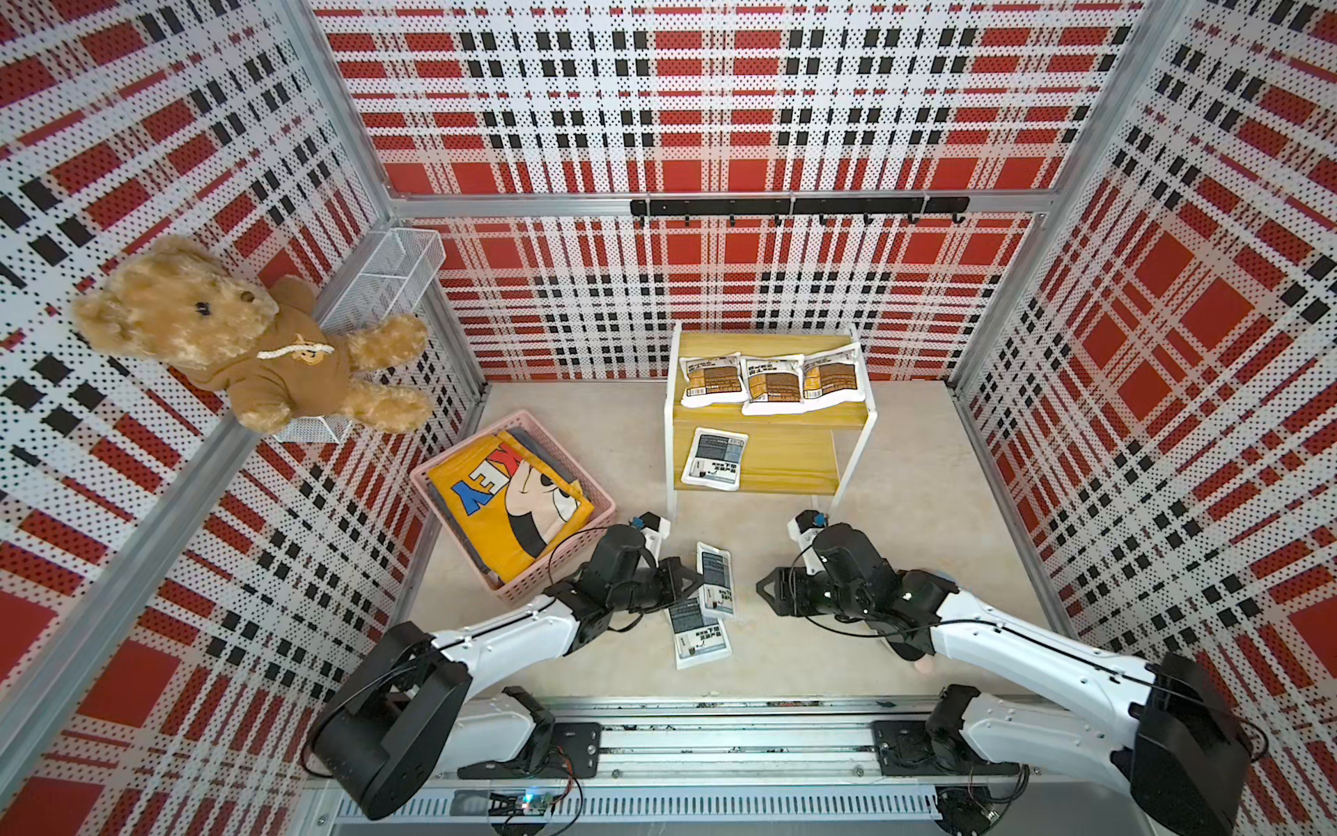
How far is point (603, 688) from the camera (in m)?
0.808
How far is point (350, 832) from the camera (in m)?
0.698
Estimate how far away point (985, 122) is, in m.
0.835
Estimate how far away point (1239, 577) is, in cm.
63.3
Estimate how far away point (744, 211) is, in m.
0.905
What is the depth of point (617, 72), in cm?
77.3
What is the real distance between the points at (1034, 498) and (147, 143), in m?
1.409
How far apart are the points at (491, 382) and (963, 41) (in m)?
1.135
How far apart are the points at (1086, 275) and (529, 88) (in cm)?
96.9
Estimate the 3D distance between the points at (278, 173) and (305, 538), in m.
0.508
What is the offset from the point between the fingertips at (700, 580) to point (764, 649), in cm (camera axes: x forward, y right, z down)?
-1.5, 10.4, 10.8
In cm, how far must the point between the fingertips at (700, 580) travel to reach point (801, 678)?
22.1
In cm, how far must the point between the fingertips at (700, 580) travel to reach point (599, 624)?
23.1
